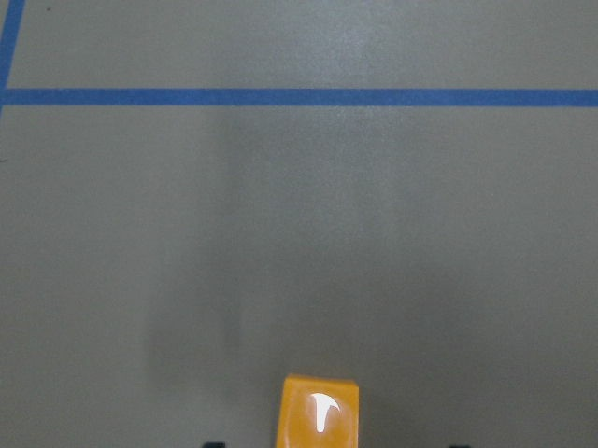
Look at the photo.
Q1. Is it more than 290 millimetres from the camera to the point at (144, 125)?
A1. nope

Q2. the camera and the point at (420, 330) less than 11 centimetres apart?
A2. nope

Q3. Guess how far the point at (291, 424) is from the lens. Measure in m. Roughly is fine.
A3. approximately 0.17 metres

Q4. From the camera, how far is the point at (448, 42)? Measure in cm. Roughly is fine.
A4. approximately 23 centimetres

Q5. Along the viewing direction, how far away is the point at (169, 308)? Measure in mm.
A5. approximately 205 millimetres

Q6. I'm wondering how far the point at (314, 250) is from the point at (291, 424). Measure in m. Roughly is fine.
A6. approximately 0.08 metres

